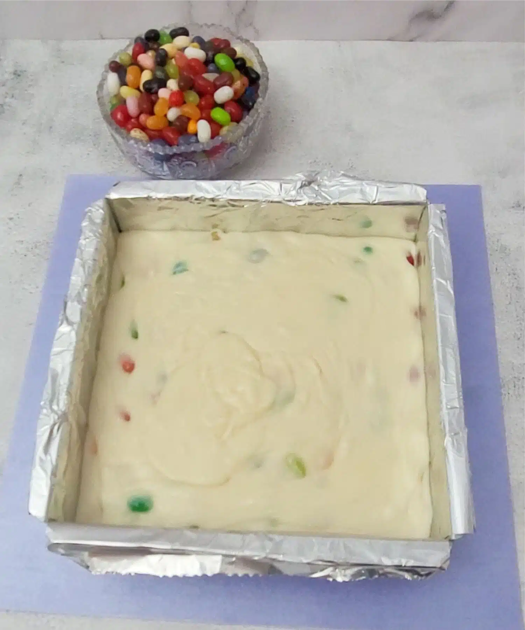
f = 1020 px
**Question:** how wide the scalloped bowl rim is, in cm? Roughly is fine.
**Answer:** approximately 11 centimetres

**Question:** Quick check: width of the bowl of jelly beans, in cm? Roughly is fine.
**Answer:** approximately 11 centimetres

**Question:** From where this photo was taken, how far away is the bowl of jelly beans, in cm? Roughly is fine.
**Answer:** approximately 68 centimetres

